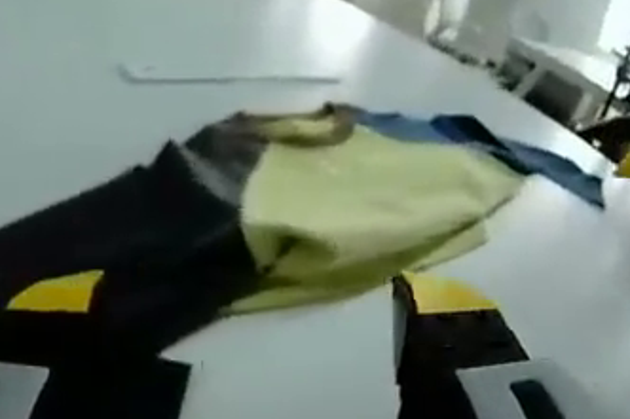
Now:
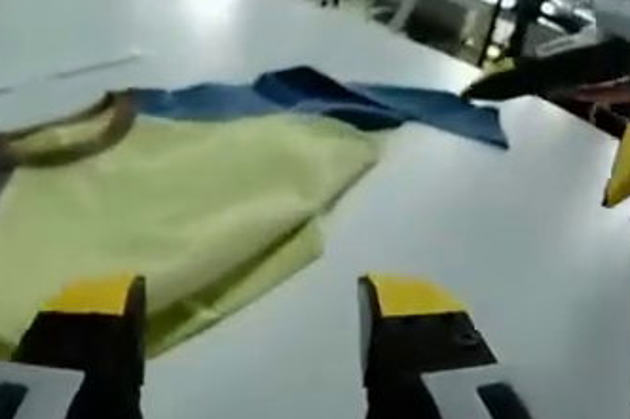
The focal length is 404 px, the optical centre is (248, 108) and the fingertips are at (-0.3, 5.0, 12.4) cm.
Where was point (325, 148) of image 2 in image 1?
[488, 177]
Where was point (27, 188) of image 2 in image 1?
[282, 159]
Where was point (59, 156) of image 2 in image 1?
[301, 141]
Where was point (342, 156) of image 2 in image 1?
[499, 185]
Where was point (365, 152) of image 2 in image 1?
[511, 186]
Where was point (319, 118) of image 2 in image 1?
[486, 155]
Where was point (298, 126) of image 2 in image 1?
[469, 157]
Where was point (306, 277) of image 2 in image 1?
[471, 258]
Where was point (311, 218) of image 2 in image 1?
[478, 220]
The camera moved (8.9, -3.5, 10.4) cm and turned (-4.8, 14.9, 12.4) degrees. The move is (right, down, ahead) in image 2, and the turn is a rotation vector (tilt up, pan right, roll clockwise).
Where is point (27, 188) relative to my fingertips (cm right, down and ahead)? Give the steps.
In image 1: (282, 159)
Lens distortion: too large to triangulate
Estimated depth: about 23.0 cm
Right of the camera: about -14.3 cm
Down from the camera: about 5.2 cm
Offset = (right, down, depth) - fingertips = (-14.3, 5.2, 23.0) - (-0.3, 5.0, 12.4) = (-14.0, 0.2, 10.6) cm
Between the fingers? no
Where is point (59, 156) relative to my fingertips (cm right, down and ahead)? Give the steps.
In image 1: (301, 141)
Lens distortion: too large to triangulate
Estimated depth: about 26.1 cm
Right of the camera: about -13.3 cm
Down from the camera: about 3.3 cm
Offset = (right, down, depth) - fingertips = (-13.3, 3.3, 26.1) - (-0.3, 5.0, 12.4) = (-13.0, -1.7, 13.7) cm
Between the fingers? no
